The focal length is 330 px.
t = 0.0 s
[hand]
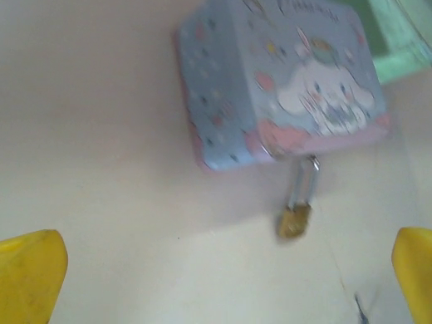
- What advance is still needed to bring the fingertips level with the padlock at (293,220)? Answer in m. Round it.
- 0.14 meters
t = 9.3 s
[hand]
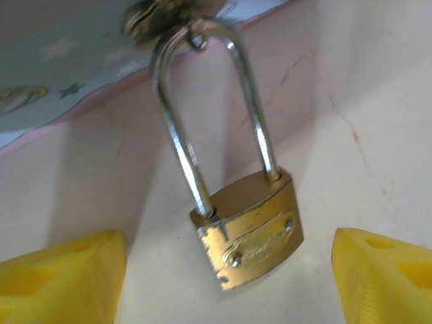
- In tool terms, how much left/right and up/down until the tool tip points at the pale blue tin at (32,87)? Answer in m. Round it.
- 0.04 meters to the left and 0.05 meters up
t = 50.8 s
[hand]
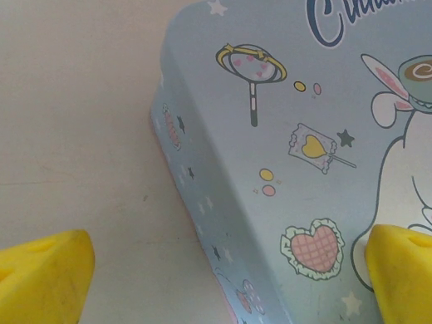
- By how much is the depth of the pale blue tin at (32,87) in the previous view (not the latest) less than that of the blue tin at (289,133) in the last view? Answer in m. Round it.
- 0.03 meters
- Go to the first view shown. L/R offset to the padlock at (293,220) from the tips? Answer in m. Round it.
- 0.06 meters to the right
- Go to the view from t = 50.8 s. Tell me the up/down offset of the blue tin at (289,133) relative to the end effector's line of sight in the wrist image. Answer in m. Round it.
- 0.03 meters up
